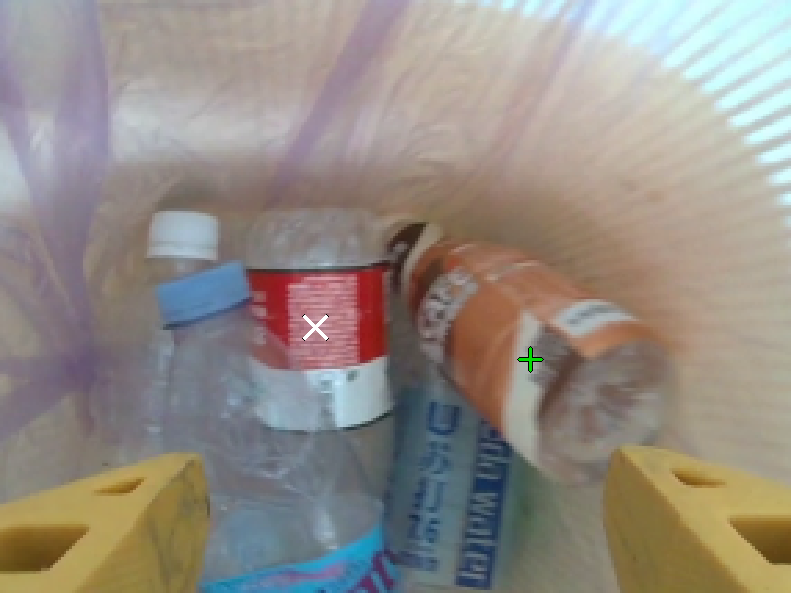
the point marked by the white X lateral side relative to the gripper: left
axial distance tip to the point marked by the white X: 14.5 cm
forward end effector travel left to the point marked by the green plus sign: 9.1 cm
